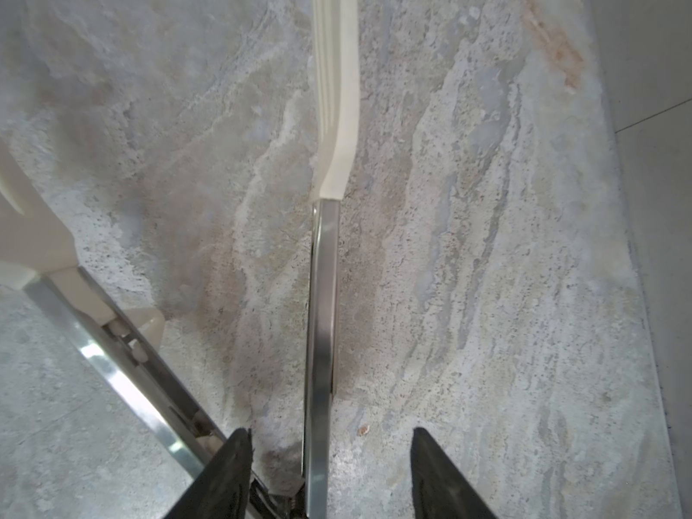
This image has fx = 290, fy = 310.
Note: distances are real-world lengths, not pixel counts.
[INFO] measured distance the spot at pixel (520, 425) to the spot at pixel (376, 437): 80 mm
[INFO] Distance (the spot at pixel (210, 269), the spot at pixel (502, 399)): 158 mm
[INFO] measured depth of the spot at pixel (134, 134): 120 mm
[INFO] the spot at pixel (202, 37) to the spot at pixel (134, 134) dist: 50 mm
